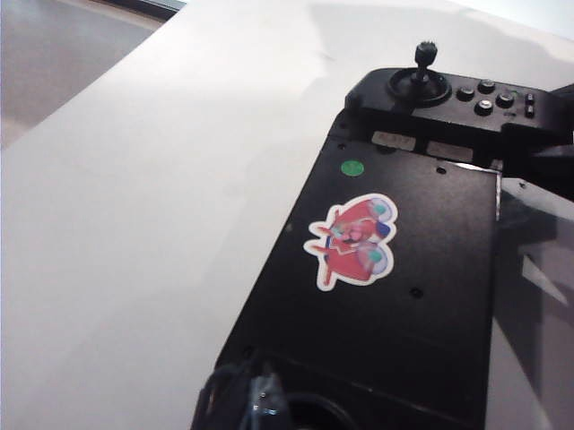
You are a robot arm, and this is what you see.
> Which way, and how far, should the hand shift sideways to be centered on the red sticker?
right 3.2 centimeters
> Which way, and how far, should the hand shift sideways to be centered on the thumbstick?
right 6.7 centimeters
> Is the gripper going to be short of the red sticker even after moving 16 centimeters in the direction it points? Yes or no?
no
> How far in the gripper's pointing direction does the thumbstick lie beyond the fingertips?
13.5 centimeters
